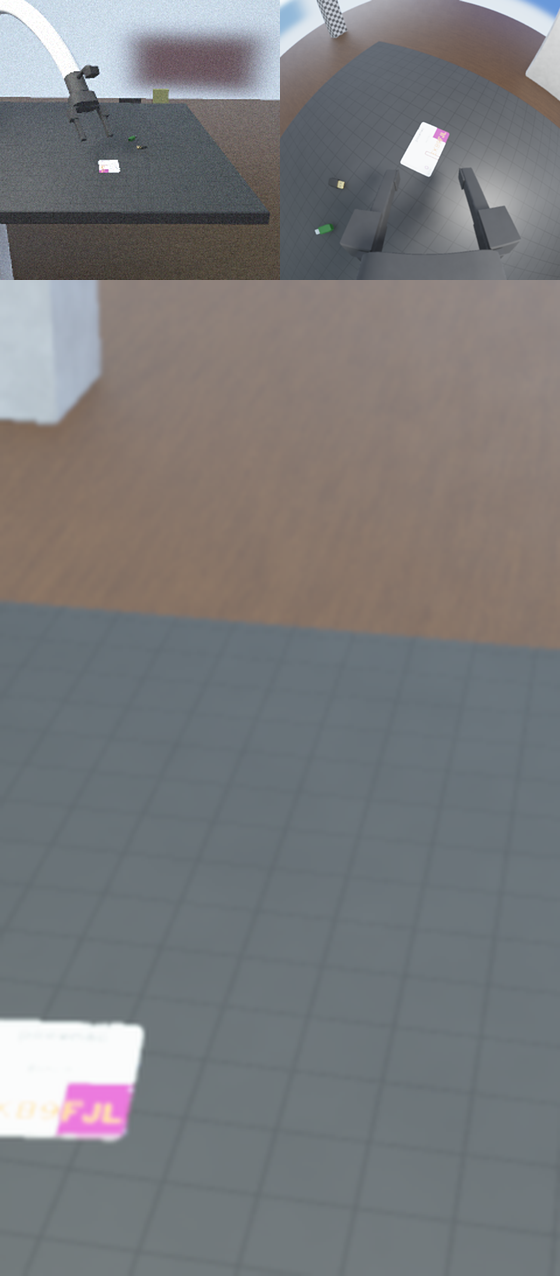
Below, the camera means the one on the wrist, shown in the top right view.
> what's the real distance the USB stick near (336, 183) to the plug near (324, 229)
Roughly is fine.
9 cm
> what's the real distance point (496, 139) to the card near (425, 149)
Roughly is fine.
14 cm
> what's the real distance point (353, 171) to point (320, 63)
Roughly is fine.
205 cm
